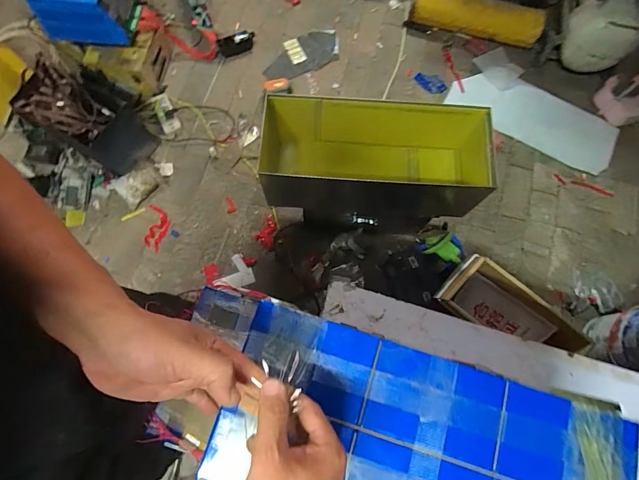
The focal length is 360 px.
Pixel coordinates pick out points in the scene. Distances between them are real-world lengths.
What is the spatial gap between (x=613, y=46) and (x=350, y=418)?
1757mm

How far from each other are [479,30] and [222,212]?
1.405m

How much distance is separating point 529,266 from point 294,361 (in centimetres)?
136.6

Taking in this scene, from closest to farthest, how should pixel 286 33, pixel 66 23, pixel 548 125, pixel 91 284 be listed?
pixel 91 284 → pixel 66 23 → pixel 548 125 → pixel 286 33

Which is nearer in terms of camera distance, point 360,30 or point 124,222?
point 124,222

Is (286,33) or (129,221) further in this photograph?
(286,33)

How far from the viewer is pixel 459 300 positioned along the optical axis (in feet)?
3.982

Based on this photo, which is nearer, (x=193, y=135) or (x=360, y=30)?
(x=193, y=135)

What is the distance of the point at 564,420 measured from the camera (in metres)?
0.399

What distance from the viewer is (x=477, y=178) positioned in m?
1.249

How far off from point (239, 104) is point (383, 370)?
5.172 ft

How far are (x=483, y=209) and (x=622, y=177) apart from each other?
625mm

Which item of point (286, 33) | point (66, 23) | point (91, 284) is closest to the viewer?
point (91, 284)

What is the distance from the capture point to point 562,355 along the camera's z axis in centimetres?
63.8

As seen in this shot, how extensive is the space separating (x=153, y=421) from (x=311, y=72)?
5.224ft

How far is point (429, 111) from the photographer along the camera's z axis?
1.101 meters

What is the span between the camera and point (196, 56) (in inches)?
66.75

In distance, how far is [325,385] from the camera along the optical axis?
0.401 metres

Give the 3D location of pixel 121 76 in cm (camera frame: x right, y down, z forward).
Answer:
(-82.2, -67.5, 148.9)

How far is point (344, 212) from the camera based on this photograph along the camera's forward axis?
143.9 centimetres

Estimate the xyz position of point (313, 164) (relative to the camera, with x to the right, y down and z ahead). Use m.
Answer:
(-0.023, -0.288, 1.366)

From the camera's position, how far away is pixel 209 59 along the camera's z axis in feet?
5.384

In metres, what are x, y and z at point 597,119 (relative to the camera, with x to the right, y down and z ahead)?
(1.163, -0.502, 1.505)
